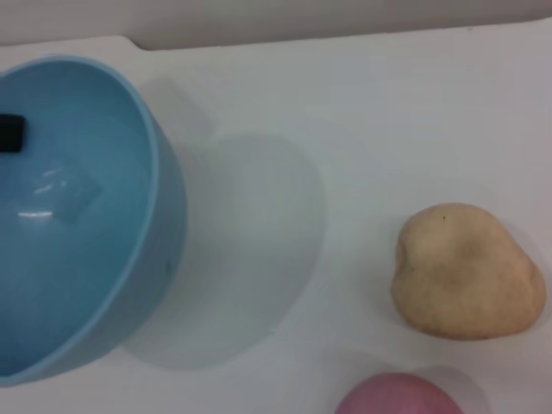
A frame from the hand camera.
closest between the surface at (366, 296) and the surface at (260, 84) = surface at (366, 296)
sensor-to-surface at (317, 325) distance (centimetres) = 27.8
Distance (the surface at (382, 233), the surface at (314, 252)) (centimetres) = 4.0
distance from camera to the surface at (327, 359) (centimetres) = 27.2
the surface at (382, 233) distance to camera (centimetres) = 28.8
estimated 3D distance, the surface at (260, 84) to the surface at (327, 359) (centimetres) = 20.2
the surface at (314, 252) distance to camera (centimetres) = 29.8
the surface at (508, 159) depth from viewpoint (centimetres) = 27.8
